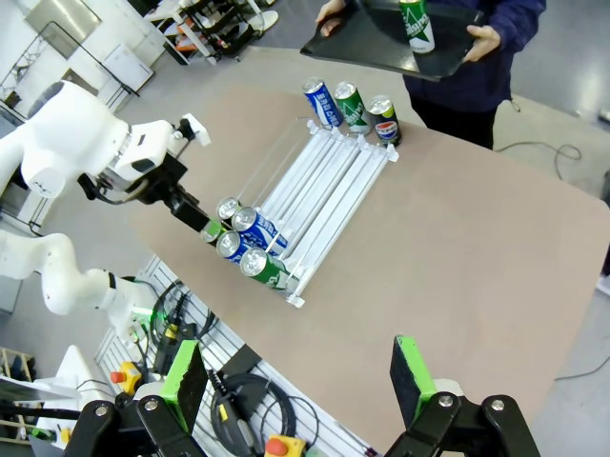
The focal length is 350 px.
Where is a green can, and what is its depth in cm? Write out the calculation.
Location: (261, 267)
Opposite edges: (264, 282), (276, 259)
Size in pixels = √((276 − 264)² + (282 − 259)²) = 26 px
True size ≈ 4.6 cm
Depth = focal length × true size ÷ size in pixels = 350 × 4.6 ÷ 26 = 61.9 cm
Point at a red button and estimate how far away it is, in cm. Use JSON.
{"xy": [276, 443], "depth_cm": 62.6}
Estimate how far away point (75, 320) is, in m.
2.49
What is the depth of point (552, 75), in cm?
154.0
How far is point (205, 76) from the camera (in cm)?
297.3
